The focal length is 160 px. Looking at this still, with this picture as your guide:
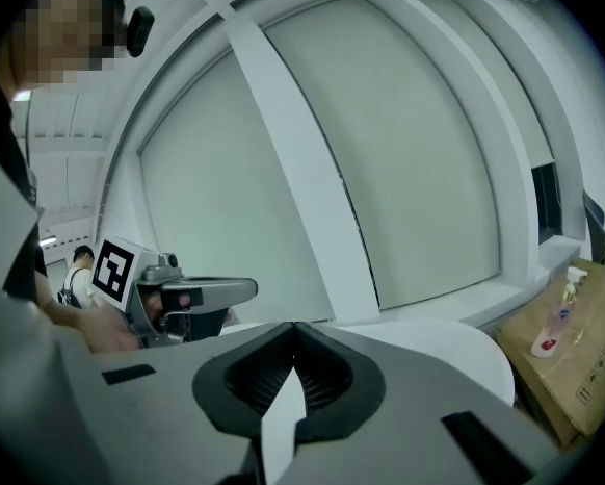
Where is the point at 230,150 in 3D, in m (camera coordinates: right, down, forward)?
(-0.468, -0.612, 0.896)

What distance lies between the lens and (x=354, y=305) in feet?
2.277

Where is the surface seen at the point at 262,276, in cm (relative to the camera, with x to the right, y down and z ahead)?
(-26.3, 22.2, 99.6)

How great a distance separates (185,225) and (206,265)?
399 millimetres

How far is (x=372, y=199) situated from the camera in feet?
2.462

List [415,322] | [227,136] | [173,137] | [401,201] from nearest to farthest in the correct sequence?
[415,322]
[401,201]
[227,136]
[173,137]

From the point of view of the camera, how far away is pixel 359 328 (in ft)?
2.189

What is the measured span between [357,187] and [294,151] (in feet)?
1.162

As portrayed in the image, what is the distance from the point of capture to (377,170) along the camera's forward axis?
71.3 cm

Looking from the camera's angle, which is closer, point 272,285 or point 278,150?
point 278,150

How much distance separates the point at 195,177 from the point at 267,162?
639 mm

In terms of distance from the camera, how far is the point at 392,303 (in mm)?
818

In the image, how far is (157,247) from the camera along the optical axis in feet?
4.338

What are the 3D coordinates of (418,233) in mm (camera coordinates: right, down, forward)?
(598, -50, 715)

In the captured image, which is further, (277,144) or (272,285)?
(272,285)

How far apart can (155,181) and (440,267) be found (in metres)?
2.446

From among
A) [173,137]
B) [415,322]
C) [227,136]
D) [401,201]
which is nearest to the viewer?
[415,322]

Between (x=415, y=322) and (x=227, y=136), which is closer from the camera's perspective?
(x=415, y=322)

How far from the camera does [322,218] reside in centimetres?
66.0

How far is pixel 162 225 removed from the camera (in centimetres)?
125.5

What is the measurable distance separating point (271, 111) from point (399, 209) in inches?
30.90

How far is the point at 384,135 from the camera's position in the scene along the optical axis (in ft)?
2.186

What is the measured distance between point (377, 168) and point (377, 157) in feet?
0.177
